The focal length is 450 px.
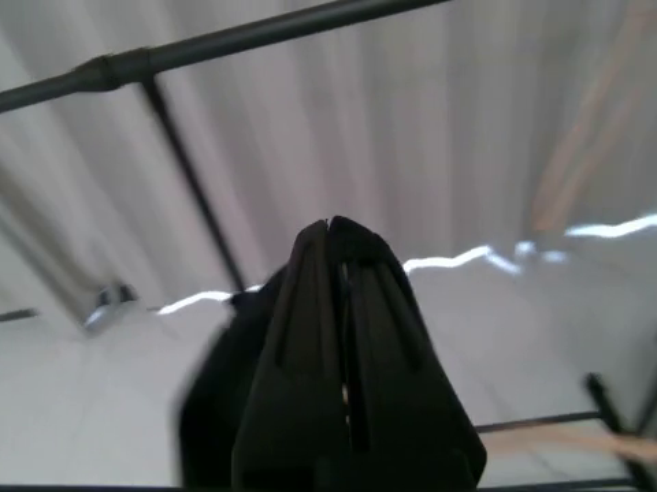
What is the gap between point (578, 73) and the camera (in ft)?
3.879

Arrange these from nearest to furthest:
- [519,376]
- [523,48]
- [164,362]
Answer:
[523,48] < [519,376] < [164,362]

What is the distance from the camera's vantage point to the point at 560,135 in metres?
1.312

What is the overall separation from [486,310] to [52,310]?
154.5 centimetres

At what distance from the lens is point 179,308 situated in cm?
168.6

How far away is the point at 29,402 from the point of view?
4.885ft

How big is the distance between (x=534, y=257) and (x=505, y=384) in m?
0.509

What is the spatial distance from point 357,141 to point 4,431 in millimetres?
1520

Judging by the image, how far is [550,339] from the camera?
1.370 m

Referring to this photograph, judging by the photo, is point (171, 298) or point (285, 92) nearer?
point (285, 92)

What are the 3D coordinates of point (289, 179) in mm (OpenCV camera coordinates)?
(-122, -207, 1387)

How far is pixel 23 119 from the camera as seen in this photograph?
1.137 m

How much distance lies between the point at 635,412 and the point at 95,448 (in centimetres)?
153.1

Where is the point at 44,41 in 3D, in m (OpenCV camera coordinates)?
(-0.695, -0.503, 1.031)

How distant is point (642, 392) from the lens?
1.211 metres

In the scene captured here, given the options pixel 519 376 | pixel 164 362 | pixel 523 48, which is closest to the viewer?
pixel 523 48

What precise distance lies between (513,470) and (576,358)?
38.7cm

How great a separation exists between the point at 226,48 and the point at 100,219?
117.6 centimetres

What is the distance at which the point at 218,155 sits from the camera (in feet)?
4.247

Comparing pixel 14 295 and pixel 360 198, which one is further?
pixel 14 295

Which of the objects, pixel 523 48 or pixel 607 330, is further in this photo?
pixel 607 330

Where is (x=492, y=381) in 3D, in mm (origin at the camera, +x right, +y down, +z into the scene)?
(466, 391, 1305)

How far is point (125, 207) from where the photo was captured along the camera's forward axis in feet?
4.553
